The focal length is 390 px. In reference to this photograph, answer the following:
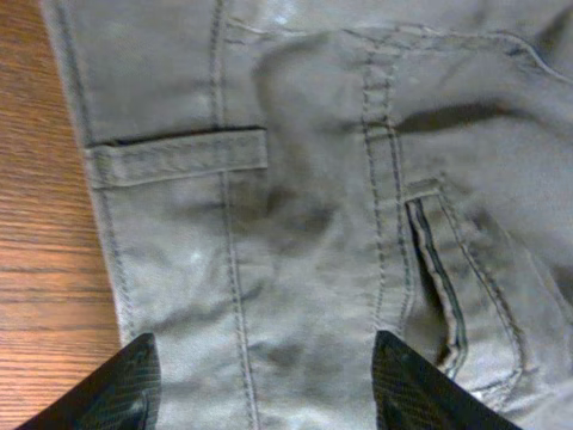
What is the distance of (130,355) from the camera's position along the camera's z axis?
78 millimetres

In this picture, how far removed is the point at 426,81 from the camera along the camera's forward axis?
160 mm

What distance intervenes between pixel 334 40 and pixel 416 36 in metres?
0.04

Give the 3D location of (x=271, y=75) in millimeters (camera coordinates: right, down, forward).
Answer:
(-6, -50, 140)

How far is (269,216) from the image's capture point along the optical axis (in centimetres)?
14.3

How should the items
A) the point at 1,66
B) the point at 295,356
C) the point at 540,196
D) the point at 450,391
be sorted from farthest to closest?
the point at 540,196, the point at 295,356, the point at 1,66, the point at 450,391

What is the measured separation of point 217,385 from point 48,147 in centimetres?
10.5

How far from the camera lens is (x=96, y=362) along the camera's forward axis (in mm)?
139

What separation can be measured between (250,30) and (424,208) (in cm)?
9.5

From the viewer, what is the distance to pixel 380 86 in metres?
0.15

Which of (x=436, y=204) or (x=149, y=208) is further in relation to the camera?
(x=436, y=204)

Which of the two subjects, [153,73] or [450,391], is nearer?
[450,391]

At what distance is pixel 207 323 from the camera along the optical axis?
141 millimetres

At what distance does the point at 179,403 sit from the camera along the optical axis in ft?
0.47

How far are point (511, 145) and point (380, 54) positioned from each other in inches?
2.85

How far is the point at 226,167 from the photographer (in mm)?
136

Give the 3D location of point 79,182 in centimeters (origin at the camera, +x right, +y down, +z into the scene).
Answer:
(-7.2, -1.1, 13.1)

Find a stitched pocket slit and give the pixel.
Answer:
(429, 275)
